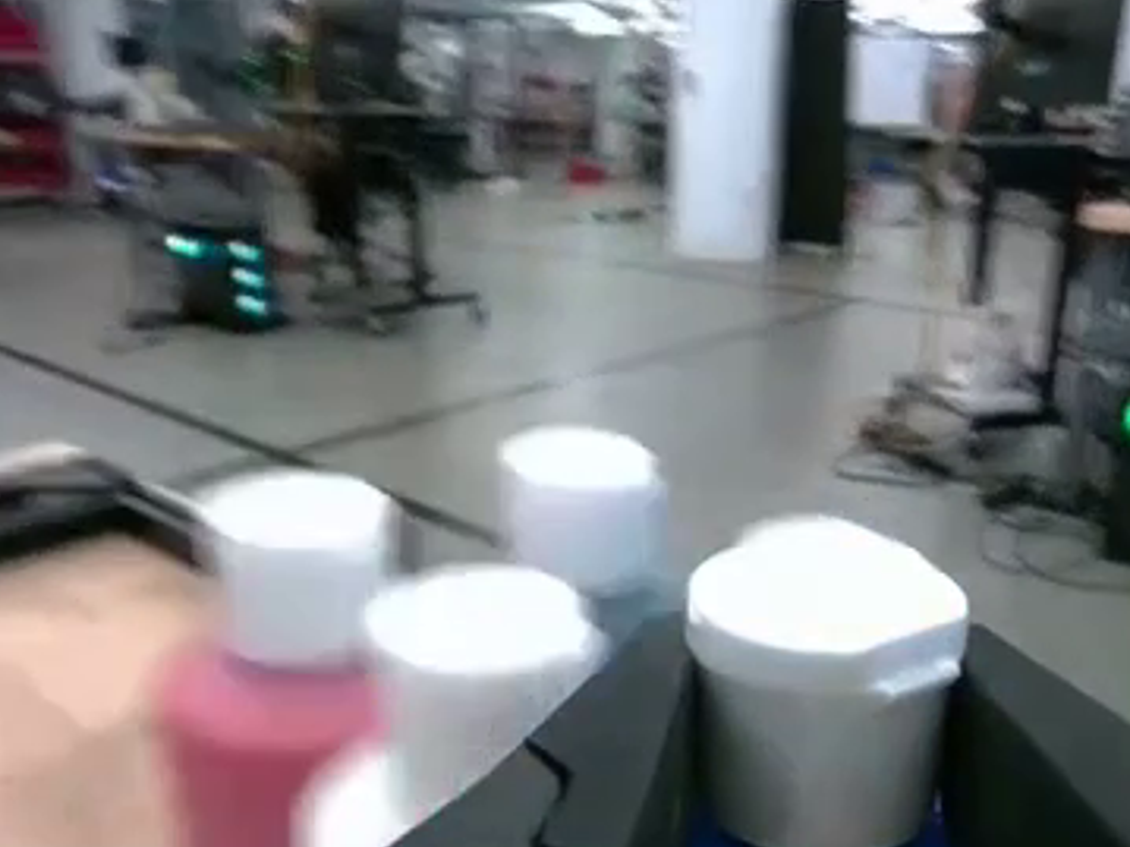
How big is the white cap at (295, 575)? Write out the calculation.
Actual size ≈ 3.1 cm
Edges: (295, 473), (295, 665)
Size in the image = 665 − 473 = 192 px
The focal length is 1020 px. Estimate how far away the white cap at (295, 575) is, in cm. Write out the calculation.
Distance = focal length × actual size / size in the image = 1020 × 3.1 / 192 = 16.5 cm
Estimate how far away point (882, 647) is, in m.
0.09
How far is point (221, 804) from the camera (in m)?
0.15
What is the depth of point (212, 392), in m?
3.65
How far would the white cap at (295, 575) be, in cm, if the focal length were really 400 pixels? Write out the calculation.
Distance = focal length × actual size / size in the image = 400 × 3.1 / 192 = 6.5 cm
